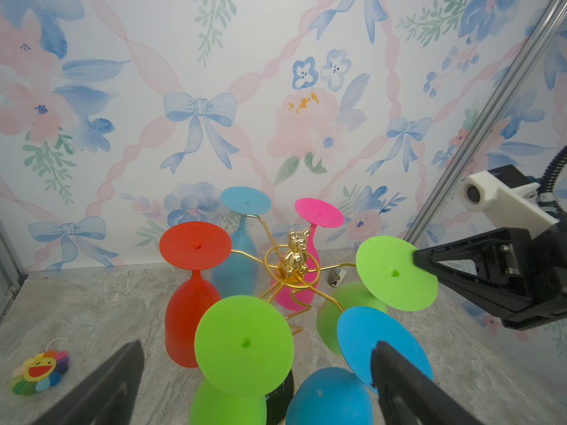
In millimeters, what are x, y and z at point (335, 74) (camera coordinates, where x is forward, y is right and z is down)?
(551, 111, -285)

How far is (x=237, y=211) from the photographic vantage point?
0.319 metres

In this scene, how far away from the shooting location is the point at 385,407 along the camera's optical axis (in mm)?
88

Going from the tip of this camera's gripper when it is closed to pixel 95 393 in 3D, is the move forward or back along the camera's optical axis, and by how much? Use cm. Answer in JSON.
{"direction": "back", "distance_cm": 3.1}

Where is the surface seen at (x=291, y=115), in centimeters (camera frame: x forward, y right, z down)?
(55.8, 1.5, -20.7)

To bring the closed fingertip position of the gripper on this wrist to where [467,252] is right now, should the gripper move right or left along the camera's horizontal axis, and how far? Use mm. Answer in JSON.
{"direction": "right", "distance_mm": 188}

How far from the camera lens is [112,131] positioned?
0.425m

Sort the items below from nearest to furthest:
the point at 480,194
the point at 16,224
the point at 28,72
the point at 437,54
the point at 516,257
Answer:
the point at 516,257 → the point at 480,194 → the point at 28,72 → the point at 16,224 → the point at 437,54

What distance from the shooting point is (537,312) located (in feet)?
0.704

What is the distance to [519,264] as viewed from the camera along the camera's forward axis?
0.732 ft

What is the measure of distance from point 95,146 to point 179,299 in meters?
0.356

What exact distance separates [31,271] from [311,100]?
749 millimetres

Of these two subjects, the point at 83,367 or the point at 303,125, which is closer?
the point at 83,367

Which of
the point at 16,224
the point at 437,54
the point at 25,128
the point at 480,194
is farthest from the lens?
the point at 437,54

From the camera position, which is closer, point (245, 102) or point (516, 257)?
point (516, 257)

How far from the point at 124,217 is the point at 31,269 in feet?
0.802

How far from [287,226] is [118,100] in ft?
1.652

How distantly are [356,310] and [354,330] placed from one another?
2.1cm

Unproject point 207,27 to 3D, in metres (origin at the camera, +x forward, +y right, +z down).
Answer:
(0.412, -0.135, -0.303)

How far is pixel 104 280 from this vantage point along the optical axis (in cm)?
50.6

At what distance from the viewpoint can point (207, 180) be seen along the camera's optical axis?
55.4 cm

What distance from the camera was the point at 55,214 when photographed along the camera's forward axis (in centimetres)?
45.1

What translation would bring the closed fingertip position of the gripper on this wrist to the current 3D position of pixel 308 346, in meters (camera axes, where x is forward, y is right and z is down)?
(0.431, 0.063, 0.221)

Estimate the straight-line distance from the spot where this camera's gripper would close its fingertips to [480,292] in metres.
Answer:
0.231

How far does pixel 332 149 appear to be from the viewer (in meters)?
0.650

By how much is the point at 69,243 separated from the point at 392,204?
36.78 inches

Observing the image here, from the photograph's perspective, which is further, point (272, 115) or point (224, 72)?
point (272, 115)
